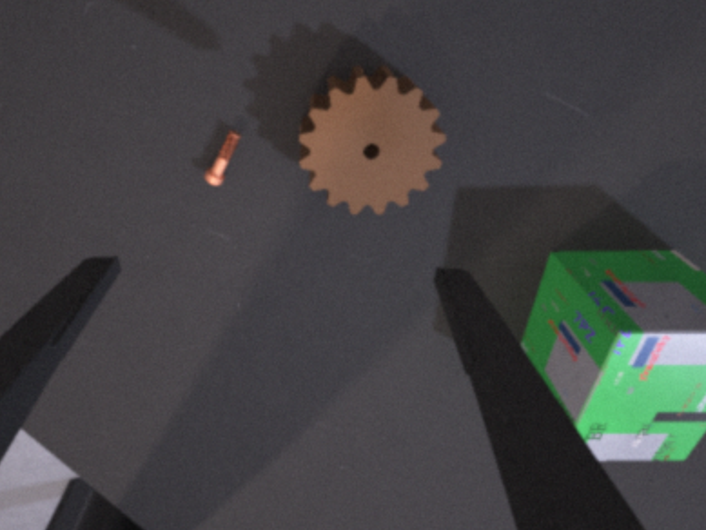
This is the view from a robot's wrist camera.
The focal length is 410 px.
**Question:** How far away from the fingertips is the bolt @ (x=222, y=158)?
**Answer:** Looks like 2.8 inches.

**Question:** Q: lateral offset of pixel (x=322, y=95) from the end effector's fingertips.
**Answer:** Close to 0.5 inches to the right.

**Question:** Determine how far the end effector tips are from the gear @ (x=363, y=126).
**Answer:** 2.4 inches.

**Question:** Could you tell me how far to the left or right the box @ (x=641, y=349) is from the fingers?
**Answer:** Best guess: 5.2 inches to the right.

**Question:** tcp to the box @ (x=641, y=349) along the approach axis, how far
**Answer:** 0.8 inches in the pointing direction.

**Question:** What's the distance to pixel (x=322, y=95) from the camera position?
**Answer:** The depth is 6.2 inches.

